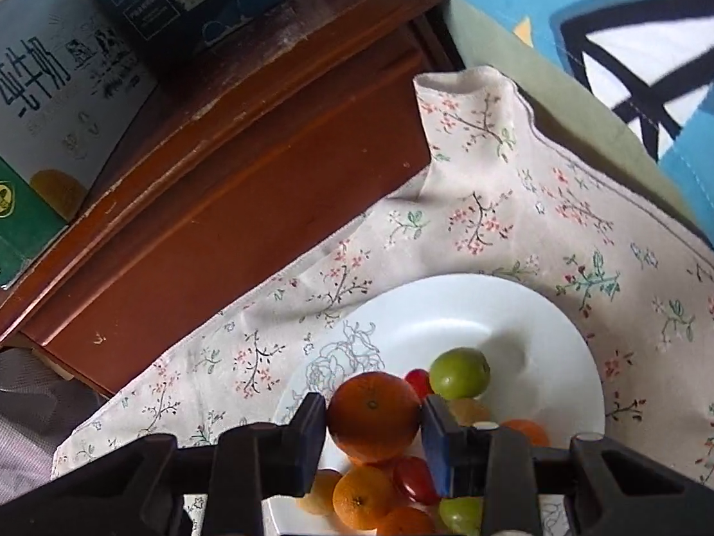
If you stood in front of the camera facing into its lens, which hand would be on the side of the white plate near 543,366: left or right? left
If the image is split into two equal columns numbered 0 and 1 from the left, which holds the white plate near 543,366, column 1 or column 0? column 1
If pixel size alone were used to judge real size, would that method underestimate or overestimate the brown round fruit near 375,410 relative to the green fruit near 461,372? overestimate
